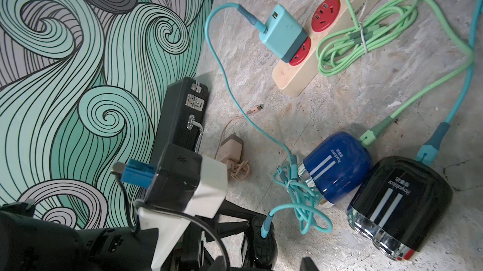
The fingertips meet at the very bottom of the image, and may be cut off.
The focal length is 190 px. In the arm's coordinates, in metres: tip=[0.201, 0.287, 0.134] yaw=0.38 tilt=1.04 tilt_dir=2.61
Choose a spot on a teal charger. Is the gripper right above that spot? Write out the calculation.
Teal charger: pixel (283, 33)
Going straight down, the gripper lands at: (360, 246)
Error right in the image: about -0.031 m
Error up in the image: about 0.220 m
Image right, in the arm's axes = (cos(yaw), sin(yaw)) = (cos(0.38), sin(0.38)) = (0.929, 0.371)
Image up, in the arm's axes = (-sin(yaw), cos(yaw)) = (-0.371, 0.929)
Move = error right * image right + error up * image up = -0.031 * (0.929, 0.371) + 0.220 * (-0.371, 0.929) = (-0.110, 0.193) m
Target = tip + move = (0.201, 0.287) + (-0.110, 0.193) = (0.091, 0.480) m
Length of the move = sqrt((-0.110)^2 + 0.193^2) = 0.222 m
Lined up (within 0.02 m)? 0.222 >= 0.02, so no
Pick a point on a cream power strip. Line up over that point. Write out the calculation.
Cream power strip: pixel (295, 74)
Going straight down, the gripper lands at: (360, 246)
Error right in the image: about -0.043 m
Error up in the image: about 0.195 m
Image right, in the arm's axes = (cos(yaw), sin(yaw)) = (cos(0.38), sin(0.38)) = (0.929, 0.371)
Image up, in the arm's axes = (-sin(yaw), cos(yaw)) = (-0.371, 0.929)
Move = error right * image right + error up * image up = -0.043 * (0.929, 0.371) + 0.195 * (-0.371, 0.929) = (-0.112, 0.165) m
Target = tip + move = (0.201, 0.287) + (-0.112, 0.165) = (0.089, 0.452) m
Length of the move = sqrt((-0.112)^2 + 0.165^2) = 0.199 m
Already lined up (within 0.02 m)? 0.199 >= 0.02, so no
